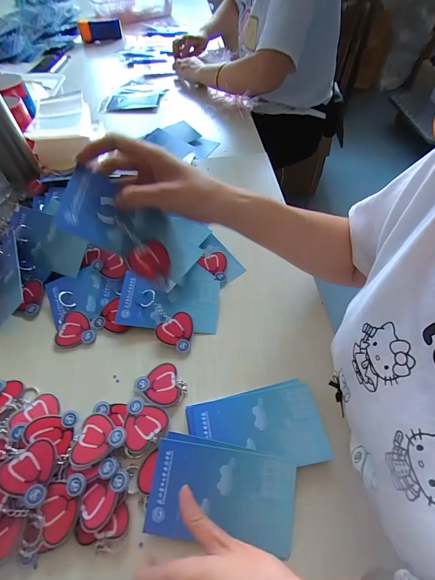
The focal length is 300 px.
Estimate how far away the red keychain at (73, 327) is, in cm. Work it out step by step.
Edge pixels: (55, 336), (96, 336)
Real span ≈ 5.5 cm
Apparent span = 96 - 55 = 41 px
Distance from the camera = focal length * real span / apparent span = 300 * 5.5 / 41 = 40.2 cm
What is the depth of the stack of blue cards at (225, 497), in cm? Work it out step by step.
Edge pixels: (152, 481), (294, 510)
Real span ≈ 14.3 cm
Apparent span = sqrt((294 - 152)^2 + (510 - 481)^2) = 145 px
Distance from the camera = focal length * real span / apparent span = 300 * 14.3 / 145 = 29.6 cm
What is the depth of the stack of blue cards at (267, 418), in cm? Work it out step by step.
Edge pixels: (188, 433), (315, 401)
Real span ≈ 14.3 cm
Apparent span = sqrt((315 - 188)^2 + (433 - 401)^2) = 131 px
Distance from the camera = focal length * real span / apparent span = 300 * 14.3 / 131 = 32.7 cm
